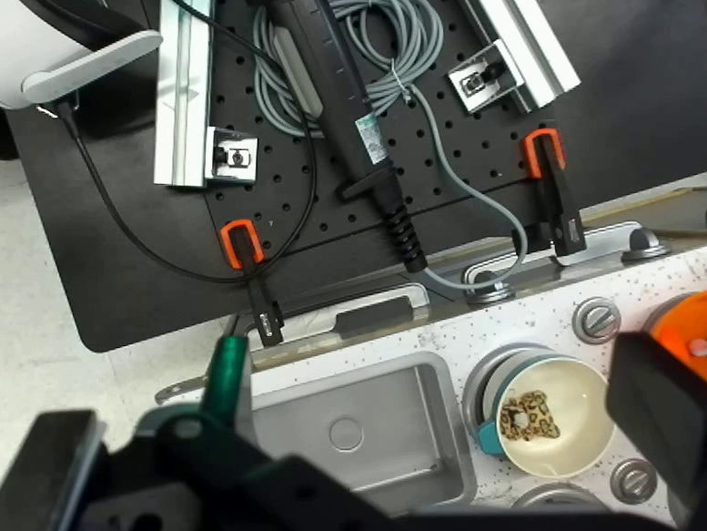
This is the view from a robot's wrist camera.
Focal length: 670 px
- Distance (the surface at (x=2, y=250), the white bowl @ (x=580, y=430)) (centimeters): 112.1
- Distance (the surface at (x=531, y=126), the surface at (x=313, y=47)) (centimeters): 21.3
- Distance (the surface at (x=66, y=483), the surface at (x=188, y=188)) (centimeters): 52.4
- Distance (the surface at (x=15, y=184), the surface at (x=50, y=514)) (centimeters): 137.5
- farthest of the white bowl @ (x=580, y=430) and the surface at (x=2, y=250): surface at (x=2, y=250)
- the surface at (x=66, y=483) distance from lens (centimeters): 9.5
